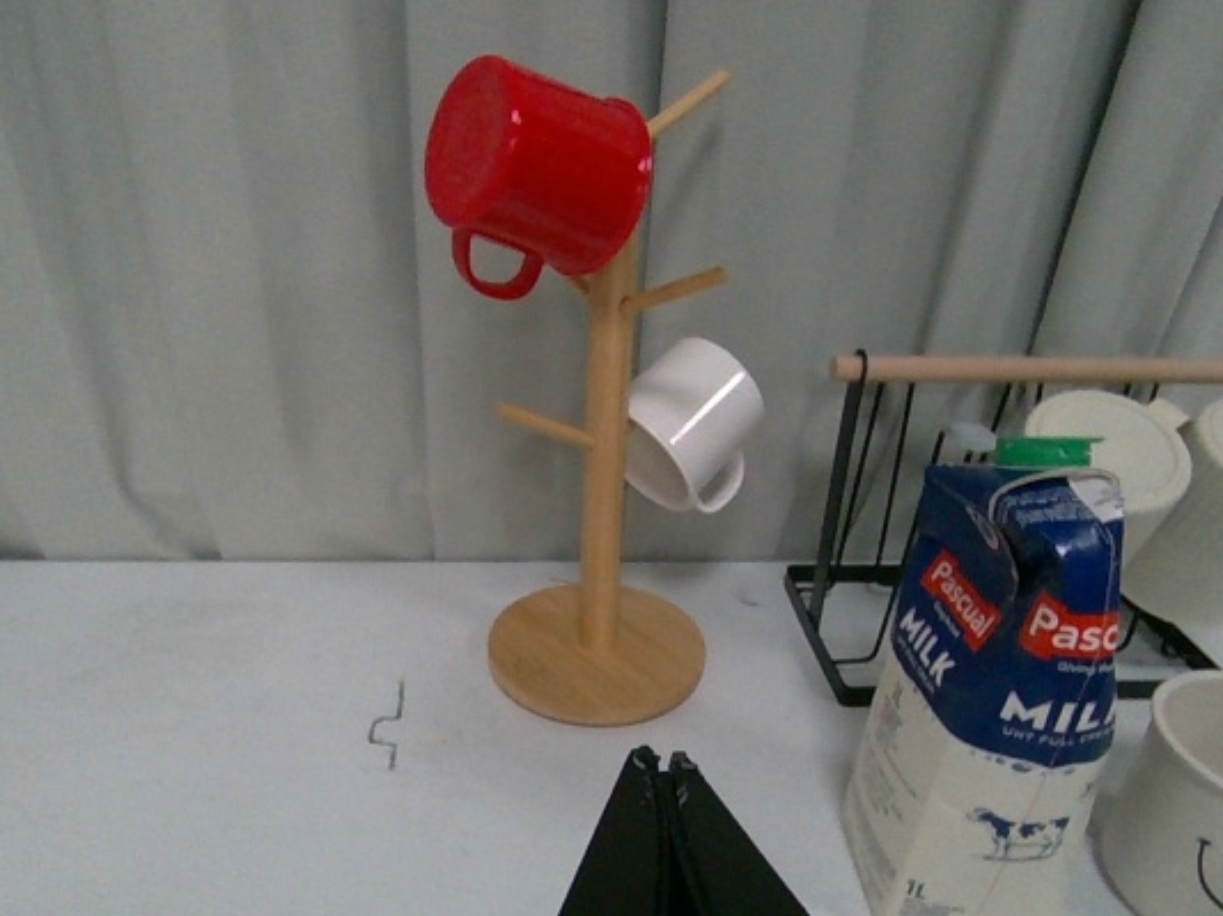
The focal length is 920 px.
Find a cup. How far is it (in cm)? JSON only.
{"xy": [698, 402], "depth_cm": 46.3}
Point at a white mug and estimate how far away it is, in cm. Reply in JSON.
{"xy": [1196, 827], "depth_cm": 35.1}
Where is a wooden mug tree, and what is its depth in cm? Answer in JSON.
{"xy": [595, 653], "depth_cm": 51.9}
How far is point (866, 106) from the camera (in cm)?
46.1
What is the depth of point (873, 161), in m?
0.477
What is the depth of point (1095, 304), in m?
0.519
